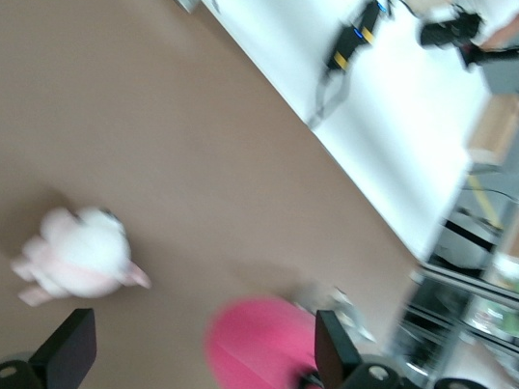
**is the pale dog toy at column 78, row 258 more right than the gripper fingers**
No.

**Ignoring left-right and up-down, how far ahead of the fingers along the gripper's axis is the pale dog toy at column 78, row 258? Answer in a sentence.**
Projected onto the approach axis, the distance from the fingertips to the pale dog toy at column 78, row 258 comes to 28.2 centimetres.

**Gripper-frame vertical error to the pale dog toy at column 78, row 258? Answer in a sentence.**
The up/down move of the end effector in its own frame that lines it up with the pale dog toy at column 78, row 258 is 4.4 centimetres down.

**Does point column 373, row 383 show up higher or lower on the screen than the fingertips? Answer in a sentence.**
In the picture, point column 373, row 383 appears lower than the fingertips.

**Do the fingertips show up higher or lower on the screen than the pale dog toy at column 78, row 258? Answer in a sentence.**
In the photo, the fingertips appear lower than the pale dog toy at column 78, row 258.

